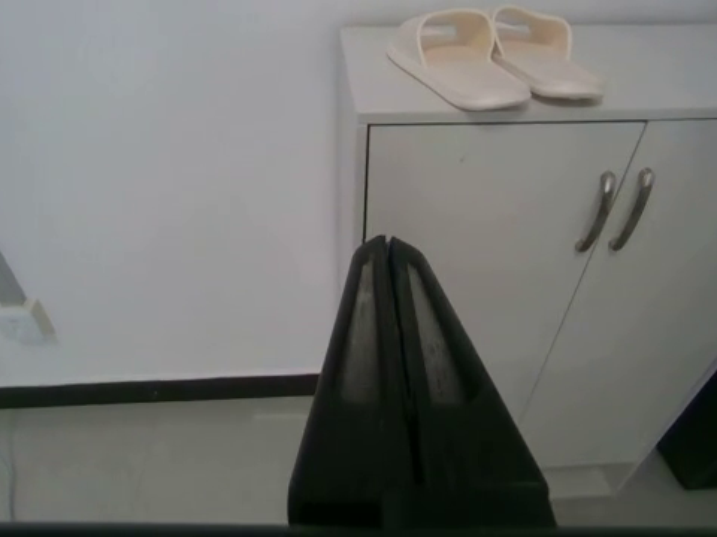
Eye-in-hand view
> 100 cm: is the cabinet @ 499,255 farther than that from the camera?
No.
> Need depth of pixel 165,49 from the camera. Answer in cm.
It's about 50.6 cm away.
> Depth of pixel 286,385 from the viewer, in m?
The camera is 0.855 m from pixel 286,385.
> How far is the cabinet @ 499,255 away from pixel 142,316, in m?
Best guess: 0.550 m.
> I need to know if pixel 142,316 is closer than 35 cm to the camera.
No.
